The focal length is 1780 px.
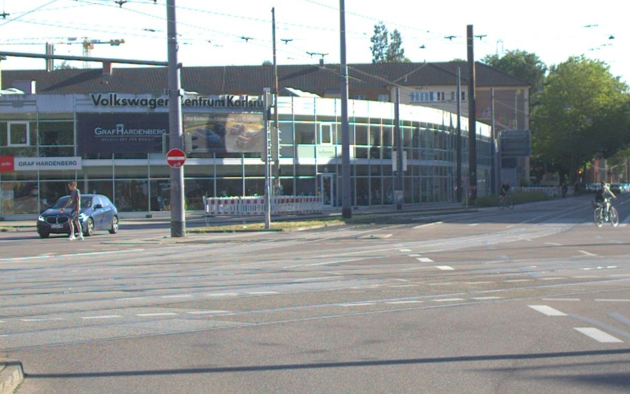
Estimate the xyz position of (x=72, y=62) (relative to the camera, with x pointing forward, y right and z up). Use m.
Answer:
(56.11, -7.64, 4.20)

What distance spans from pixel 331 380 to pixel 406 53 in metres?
41.6

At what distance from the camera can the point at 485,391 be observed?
556 inches

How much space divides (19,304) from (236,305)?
10.3ft

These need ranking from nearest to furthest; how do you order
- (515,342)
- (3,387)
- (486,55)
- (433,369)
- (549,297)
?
1. (3,387)
2. (433,369)
3. (515,342)
4. (549,297)
5. (486,55)

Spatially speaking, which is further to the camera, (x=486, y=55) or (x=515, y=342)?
(x=486, y=55)

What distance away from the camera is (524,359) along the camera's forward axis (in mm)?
16847

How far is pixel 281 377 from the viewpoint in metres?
15.0

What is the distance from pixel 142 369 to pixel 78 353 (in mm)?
1528

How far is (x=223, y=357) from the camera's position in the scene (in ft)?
54.1

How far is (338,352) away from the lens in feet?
56.1

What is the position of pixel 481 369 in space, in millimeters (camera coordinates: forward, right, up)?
(15770, 1465, -1511)

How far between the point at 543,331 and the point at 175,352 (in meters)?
4.54

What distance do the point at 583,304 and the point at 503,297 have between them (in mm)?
1284

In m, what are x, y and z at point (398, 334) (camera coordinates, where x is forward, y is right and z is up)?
(18.98, 0.89, -1.45)

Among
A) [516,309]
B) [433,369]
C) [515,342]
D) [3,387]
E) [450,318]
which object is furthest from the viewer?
[516,309]

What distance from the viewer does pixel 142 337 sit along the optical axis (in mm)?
18484

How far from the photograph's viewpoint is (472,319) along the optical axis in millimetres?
20688

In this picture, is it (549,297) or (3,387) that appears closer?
(3,387)

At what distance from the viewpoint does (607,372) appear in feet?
51.6

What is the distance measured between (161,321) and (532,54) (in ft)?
121

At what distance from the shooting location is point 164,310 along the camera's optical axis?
22482mm

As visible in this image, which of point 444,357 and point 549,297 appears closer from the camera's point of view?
point 444,357
